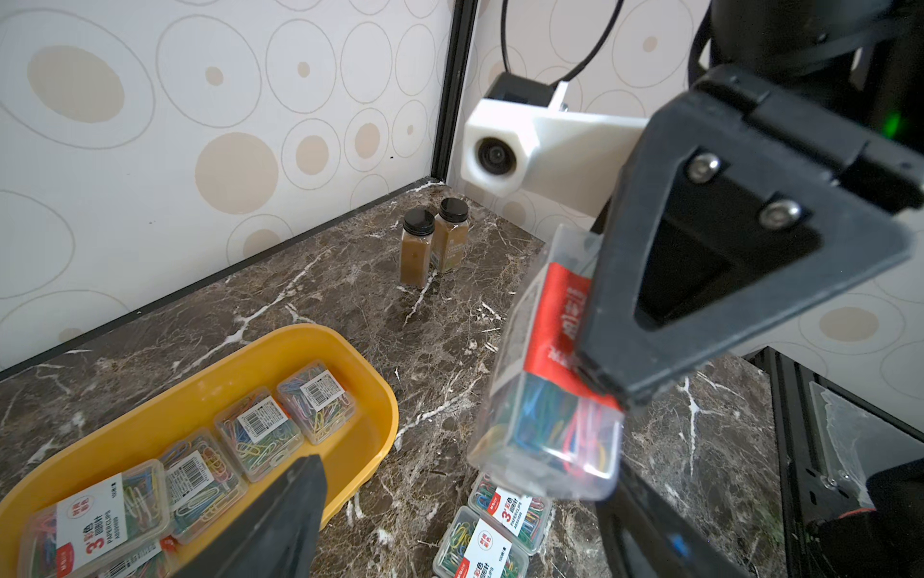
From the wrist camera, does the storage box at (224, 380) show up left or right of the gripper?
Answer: left
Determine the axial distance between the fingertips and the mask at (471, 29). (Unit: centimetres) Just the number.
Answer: no mask visible
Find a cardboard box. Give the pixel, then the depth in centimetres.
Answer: not in this picture
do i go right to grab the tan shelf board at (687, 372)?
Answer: not visible
